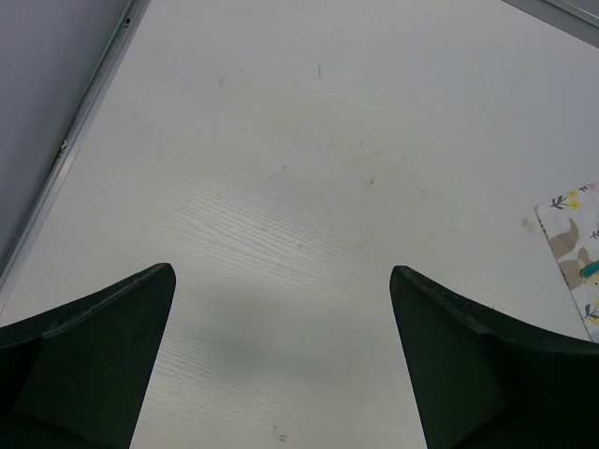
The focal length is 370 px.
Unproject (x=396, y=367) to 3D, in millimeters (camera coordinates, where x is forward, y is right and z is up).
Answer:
(378, 105, -142)

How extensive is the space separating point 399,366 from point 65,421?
0.352m

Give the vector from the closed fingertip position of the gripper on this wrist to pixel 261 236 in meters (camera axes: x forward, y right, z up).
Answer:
(0.223, -0.029, 0.011)

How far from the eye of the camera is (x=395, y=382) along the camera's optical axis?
376mm

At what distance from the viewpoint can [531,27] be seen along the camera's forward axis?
0.453 metres

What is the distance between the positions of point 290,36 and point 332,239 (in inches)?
9.02

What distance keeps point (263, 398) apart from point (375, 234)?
0.201 metres

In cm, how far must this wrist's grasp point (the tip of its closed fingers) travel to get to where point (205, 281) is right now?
22.9

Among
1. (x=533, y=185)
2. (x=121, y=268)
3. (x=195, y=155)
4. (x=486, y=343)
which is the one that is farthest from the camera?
(x=533, y=185)

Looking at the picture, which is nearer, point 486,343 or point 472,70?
point 486,343

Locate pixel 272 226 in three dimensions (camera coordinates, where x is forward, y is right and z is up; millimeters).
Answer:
(376, -23, 3)

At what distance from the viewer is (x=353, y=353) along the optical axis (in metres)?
0.373

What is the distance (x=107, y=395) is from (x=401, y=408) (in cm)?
34.8

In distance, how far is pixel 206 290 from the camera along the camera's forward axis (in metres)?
0.359

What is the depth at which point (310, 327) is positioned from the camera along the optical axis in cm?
37.0

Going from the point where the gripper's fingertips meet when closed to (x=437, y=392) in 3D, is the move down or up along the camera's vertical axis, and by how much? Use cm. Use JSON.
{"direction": "down", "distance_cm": 2.9}

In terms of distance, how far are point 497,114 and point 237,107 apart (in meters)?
0.304

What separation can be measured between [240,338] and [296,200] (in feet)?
0.490

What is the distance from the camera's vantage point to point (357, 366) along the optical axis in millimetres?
372

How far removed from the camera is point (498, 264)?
408 millimetres

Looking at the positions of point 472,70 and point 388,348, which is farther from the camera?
point 472,70

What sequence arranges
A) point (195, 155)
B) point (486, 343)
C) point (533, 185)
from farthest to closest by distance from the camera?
point (533, 185) > point (195, 155) > point (486, 343)

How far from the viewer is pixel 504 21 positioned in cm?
44.8

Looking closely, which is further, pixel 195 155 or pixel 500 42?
pixel 500 42

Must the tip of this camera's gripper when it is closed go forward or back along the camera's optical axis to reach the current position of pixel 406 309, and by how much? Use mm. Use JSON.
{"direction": "back", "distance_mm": 20}

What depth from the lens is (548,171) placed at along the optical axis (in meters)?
0.431

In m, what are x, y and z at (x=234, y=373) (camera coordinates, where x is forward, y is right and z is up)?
(0.354, -0.059, -0.139)
